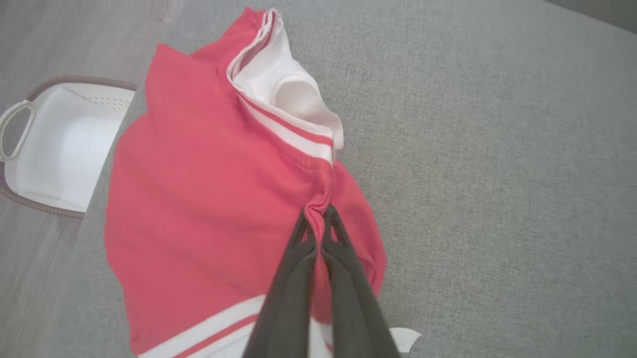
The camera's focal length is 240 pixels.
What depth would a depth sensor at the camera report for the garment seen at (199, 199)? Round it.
13 centimeters
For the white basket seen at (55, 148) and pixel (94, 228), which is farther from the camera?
the white basket seen at (55, 148)
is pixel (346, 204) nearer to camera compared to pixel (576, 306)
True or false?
true
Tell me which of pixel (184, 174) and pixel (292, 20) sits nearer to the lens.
pixel (184, 174)
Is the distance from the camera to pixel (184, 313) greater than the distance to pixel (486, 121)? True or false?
false
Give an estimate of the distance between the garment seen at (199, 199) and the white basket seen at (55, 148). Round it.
54 centimeters
